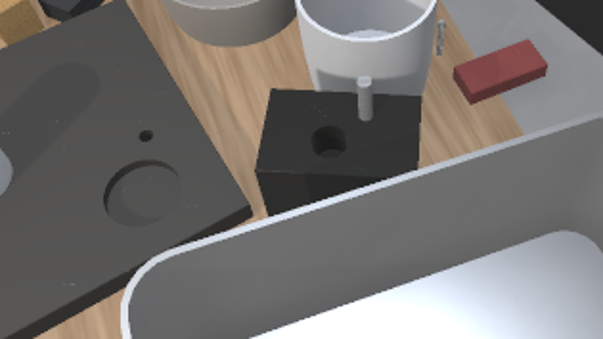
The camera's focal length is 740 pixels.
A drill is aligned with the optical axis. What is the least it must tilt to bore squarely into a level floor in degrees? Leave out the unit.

31

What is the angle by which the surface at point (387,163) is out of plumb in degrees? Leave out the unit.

90

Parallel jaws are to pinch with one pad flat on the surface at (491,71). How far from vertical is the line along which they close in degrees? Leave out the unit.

1

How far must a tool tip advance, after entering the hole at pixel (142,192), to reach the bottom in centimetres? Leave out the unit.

0.8

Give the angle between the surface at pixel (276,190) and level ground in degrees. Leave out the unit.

90

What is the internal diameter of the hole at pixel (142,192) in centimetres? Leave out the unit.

4.5

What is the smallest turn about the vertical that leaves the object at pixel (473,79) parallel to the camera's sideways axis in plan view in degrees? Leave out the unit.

21

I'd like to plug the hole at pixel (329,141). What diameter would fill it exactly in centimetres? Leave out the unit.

2.0

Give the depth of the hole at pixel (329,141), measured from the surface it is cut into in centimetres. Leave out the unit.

2.4

